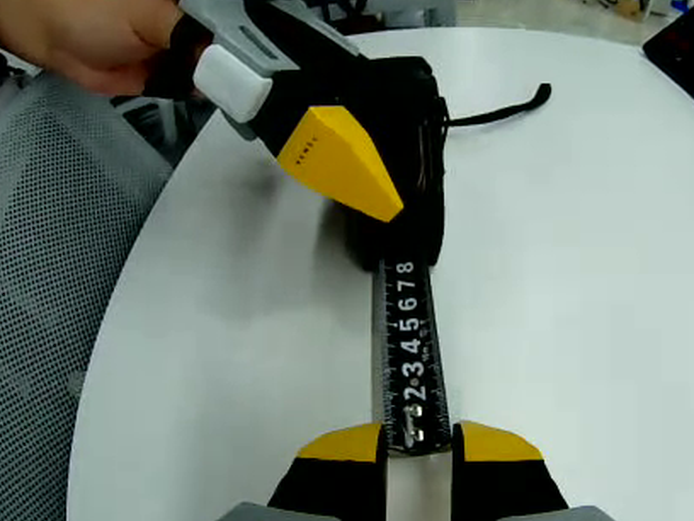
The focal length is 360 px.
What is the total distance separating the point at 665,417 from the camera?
4.01 inches

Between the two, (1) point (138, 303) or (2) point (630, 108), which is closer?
(1) point (138, 303)

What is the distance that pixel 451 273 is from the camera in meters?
0.173

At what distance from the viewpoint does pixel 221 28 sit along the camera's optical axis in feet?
0.398

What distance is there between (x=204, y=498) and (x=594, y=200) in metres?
0.268

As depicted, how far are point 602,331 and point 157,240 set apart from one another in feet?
0.915

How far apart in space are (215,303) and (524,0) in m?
3.912

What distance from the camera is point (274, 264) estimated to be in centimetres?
19.9

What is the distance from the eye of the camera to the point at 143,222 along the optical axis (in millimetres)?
269

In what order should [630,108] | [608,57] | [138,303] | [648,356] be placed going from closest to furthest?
[648,356] → [138,303] → [630,108] → [608,57]

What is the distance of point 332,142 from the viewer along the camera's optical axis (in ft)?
0.424

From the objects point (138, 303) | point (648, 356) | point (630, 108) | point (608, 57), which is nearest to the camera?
point (648, 356)

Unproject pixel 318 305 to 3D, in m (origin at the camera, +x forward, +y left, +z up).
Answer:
(0.178, 0.014, -0.022)

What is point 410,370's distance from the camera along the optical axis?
0.405 feet

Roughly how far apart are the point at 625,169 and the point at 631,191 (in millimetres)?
24

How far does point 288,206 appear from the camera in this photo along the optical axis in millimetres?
225

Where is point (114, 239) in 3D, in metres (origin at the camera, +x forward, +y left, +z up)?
(0.245, 0.188, 0.014)

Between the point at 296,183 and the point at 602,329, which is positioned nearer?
the point at 602,329

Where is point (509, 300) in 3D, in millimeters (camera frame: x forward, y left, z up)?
(158, -76, -20)

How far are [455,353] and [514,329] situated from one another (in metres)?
0.030

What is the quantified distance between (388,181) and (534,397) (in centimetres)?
10.9

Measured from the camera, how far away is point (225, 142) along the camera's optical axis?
0.972ft

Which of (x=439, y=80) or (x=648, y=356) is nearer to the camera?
(x=648, y=356)
